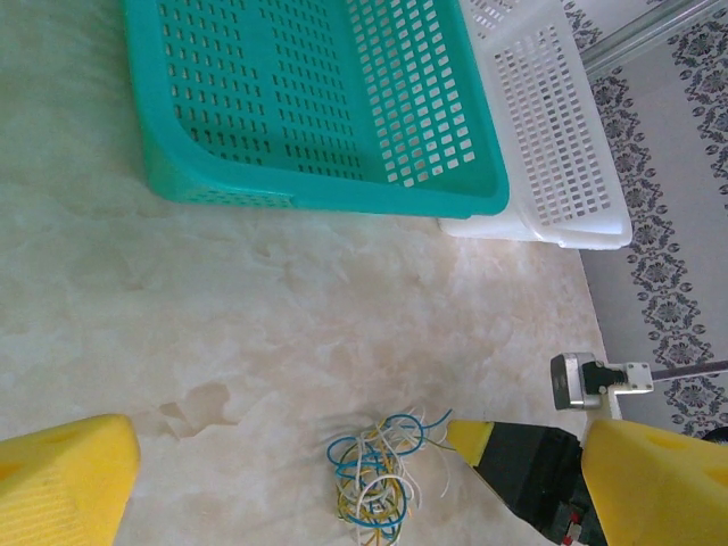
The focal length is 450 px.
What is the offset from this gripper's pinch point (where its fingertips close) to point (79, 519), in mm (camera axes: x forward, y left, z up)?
(-17, 49, -8)

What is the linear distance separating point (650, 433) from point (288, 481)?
0.234 metres

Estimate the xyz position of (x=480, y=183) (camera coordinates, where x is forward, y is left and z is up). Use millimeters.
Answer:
(337, -94, 70)

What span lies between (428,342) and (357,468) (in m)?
0.134

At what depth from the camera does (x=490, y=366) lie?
1.450 feet

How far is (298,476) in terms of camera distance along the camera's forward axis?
0.915 ft

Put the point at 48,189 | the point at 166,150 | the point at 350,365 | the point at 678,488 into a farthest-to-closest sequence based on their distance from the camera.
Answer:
the point at 350,365
the point at 48,189
the point at 166,150
the point at 678,488

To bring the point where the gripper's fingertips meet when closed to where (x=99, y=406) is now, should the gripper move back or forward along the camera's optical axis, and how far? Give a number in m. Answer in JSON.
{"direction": "forward", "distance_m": 0.126}

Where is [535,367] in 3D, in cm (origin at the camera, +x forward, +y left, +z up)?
(49.6, -19.9, -10.1)

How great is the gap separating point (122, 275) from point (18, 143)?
0.272 feet

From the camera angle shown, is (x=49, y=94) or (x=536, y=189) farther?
(x=536, y=189)

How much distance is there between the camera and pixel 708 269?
0.612 meters

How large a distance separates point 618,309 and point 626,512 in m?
0.711

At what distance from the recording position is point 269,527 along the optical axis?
259 millimetres

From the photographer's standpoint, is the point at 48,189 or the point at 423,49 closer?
the point at 48,189

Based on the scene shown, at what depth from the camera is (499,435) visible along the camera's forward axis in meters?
0.310

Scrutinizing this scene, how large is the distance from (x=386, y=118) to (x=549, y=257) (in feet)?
1.075

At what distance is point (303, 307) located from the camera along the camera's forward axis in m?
0.315

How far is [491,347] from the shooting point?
1.485 ft

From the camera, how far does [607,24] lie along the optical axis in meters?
0.665

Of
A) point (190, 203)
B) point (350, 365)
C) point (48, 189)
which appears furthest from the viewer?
point (350, 365)

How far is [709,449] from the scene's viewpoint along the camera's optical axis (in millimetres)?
76

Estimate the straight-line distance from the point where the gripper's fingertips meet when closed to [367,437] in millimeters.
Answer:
241

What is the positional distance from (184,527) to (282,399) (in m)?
0.087

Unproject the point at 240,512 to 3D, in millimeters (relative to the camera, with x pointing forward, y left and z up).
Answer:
(250, 65, -133)

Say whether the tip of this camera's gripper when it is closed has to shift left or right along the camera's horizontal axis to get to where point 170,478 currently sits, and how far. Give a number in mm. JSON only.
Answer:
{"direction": "left", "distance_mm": 98}

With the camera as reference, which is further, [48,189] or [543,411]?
[543,411]
